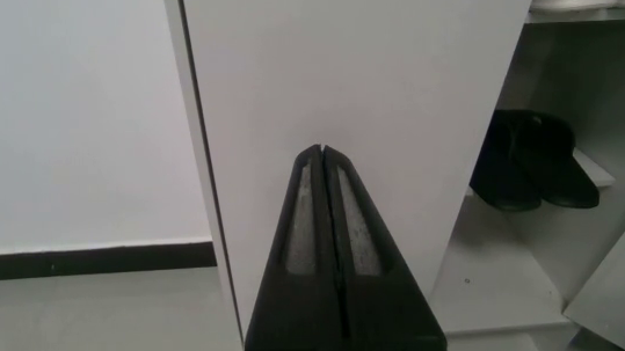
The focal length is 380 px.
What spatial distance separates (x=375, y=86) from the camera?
330mm

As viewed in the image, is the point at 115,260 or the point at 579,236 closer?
the point at 579,236

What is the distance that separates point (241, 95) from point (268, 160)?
0.070m

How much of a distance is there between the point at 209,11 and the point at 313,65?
0.090 meters

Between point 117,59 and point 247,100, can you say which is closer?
point 247,100

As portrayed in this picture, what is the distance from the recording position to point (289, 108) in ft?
1.075

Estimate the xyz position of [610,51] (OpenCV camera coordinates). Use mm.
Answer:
(419, -175, 554)

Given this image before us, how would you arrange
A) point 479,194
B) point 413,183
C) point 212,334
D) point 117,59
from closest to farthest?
point 413,183 < point 479,194 < point 117,59 < point 212,334

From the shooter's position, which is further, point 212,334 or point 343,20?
point 212,334

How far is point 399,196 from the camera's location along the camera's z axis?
1.353ft

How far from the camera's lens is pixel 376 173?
0.388 m

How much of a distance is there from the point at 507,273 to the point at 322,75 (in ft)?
1.912

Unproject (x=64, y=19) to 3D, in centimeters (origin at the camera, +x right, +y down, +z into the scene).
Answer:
(-36.7, -23.2, 53.5)

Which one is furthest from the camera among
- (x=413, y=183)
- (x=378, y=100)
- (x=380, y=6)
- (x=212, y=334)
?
(x=212, y=334)

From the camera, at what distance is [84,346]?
71.4cm

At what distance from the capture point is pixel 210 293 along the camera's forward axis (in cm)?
80.7

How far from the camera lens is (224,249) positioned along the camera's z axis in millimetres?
417

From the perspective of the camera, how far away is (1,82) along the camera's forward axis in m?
0.576

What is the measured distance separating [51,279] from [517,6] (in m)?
0.980

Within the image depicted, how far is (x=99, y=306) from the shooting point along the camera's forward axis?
774 millimetres

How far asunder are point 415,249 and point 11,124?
2.244ft

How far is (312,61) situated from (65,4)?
446 millimetres

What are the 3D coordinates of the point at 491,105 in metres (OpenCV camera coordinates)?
(0.164, -0.064, 0.359)
